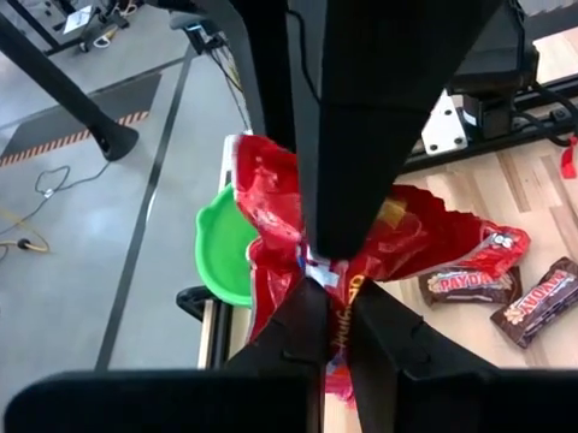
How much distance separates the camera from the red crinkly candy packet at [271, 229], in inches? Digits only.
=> 4.2
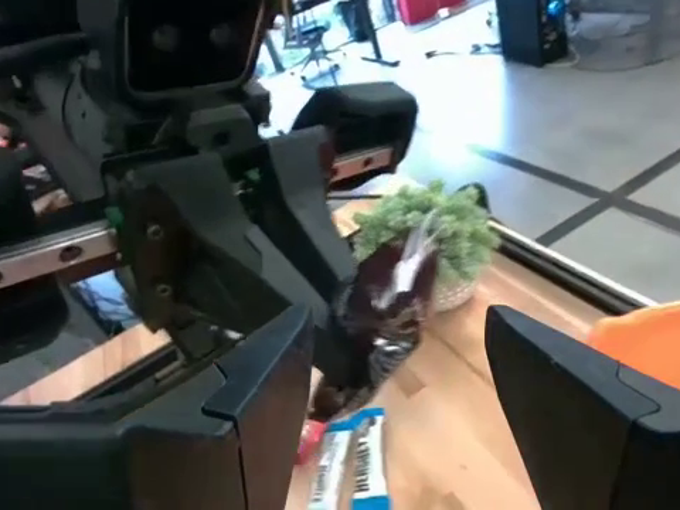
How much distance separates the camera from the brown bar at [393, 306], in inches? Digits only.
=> 4.4
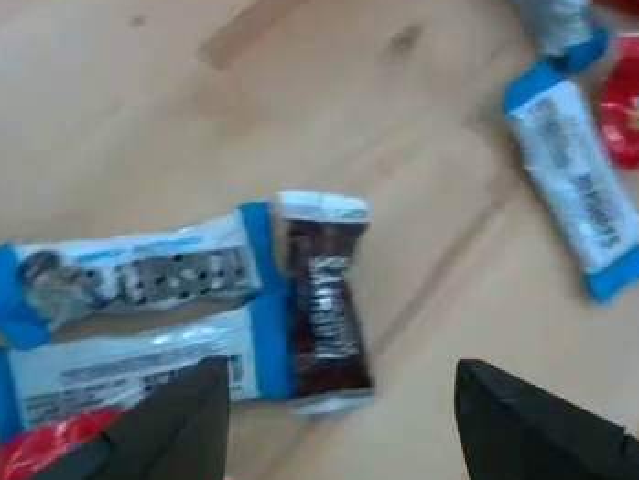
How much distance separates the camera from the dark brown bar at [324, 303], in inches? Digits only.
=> 7.6
